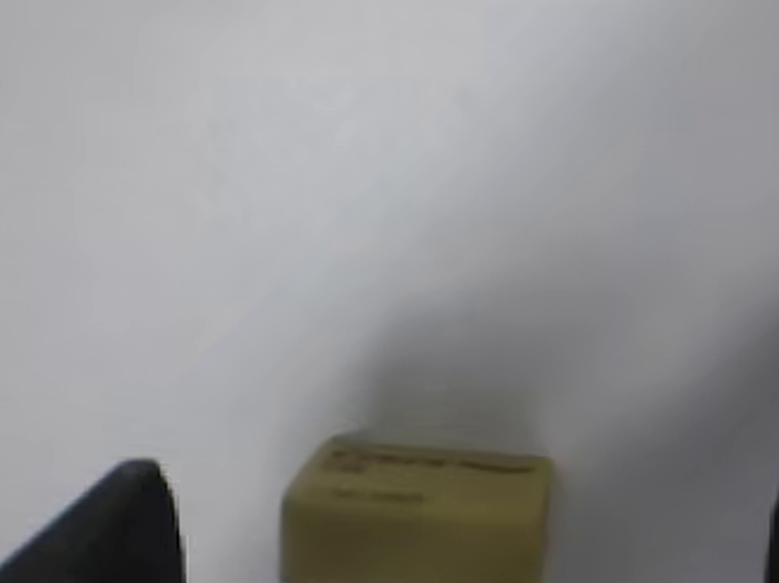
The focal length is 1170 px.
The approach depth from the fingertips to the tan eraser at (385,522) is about 2 cm.
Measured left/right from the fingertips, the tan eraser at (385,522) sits 1 cm to the left.
